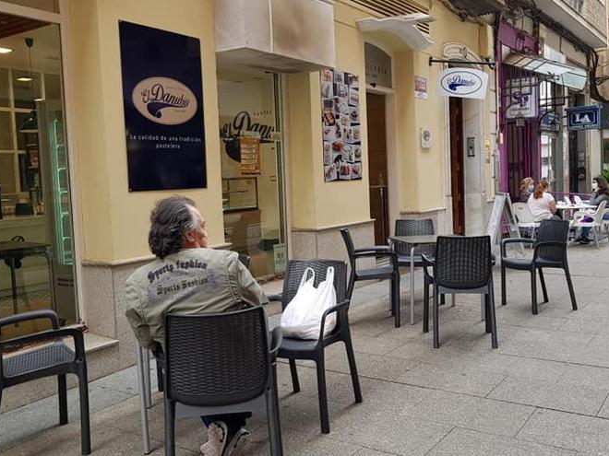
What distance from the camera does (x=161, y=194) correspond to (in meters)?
5.72

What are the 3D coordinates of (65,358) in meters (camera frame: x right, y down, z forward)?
(-1.47, 0.81, 4.00)

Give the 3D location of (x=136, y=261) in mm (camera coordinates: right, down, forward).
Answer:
(-1427, 282, 5465)

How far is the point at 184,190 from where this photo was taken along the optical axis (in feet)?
19.4

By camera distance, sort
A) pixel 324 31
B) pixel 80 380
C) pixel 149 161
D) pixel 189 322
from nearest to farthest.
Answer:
pixel 189 322
pixel 80 380
pixel 149 161
pixel 324 31

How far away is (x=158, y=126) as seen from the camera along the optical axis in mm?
5663

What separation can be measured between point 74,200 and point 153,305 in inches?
100.0

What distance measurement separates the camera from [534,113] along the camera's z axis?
13530 mm

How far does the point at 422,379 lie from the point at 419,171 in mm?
5900

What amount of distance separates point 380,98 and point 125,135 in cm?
576

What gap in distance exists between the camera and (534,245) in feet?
23.7

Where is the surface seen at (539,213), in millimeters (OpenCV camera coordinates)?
(4362, -274, 11712)

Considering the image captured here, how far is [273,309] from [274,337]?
3473 mm

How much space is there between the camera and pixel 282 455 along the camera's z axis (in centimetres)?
346

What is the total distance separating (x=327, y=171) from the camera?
8.18 m

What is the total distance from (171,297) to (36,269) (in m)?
2.96

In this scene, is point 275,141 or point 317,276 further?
point 275,141

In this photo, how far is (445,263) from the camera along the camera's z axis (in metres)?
5.77

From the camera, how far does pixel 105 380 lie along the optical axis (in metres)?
5.18

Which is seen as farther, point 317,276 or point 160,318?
point 317,276

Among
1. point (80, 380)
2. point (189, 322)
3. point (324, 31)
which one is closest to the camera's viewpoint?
point (189, 322)

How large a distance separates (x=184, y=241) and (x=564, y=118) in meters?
17.5

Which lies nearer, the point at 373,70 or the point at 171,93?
the point at 171,93
